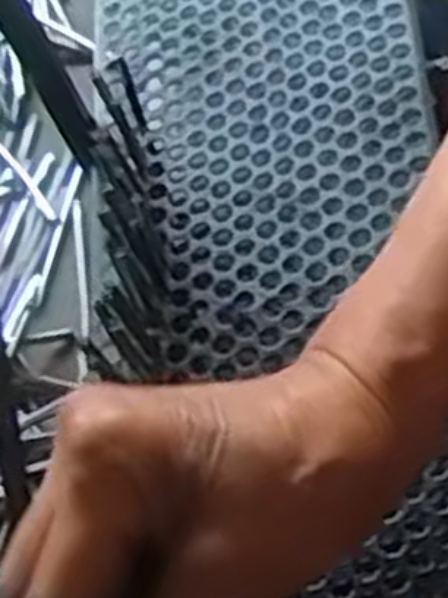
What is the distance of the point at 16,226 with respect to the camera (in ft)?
1.91

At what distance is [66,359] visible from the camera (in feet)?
1.77

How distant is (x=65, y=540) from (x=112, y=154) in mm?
189

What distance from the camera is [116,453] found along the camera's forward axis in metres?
0.28

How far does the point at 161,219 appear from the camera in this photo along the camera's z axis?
1.498 feet

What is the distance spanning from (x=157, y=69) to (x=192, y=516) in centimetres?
26.4

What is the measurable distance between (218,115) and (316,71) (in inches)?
1.77

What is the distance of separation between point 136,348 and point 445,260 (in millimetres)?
152

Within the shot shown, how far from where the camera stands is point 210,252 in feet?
1.45

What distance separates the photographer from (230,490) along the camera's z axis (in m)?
0.28

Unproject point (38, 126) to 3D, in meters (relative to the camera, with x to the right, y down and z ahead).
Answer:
(-0.097, -0.090, 0.606)

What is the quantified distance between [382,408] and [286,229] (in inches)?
6.05

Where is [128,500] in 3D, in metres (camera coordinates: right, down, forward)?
(-0.023, 0.049, 0.280)

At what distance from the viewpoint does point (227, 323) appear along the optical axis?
0.42 meters

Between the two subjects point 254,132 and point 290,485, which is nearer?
point 290,485

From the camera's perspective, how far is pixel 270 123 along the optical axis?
470 millimetres

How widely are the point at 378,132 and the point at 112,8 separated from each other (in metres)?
0.15

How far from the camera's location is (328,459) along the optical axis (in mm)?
289

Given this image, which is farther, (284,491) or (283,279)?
(283,279)

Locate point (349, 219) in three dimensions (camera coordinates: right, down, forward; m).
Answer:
(0.048, -0.031, 0.435)
